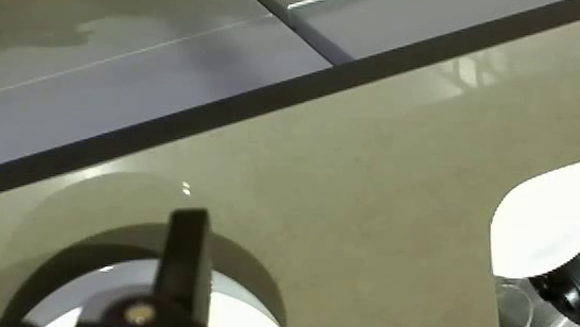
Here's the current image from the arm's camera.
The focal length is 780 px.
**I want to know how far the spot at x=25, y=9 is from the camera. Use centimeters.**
Estimated at 80.1 centimeters.

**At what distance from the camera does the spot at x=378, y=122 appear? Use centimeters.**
I'd say 44.7 centimeters.

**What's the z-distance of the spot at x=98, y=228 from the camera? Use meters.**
Estimated at 0.423 meters.

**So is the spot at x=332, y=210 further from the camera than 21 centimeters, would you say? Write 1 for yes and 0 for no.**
1

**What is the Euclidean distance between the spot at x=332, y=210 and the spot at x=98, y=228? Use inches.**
The distance is about 5.3 inches.

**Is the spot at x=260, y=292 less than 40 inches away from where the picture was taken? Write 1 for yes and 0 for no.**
1

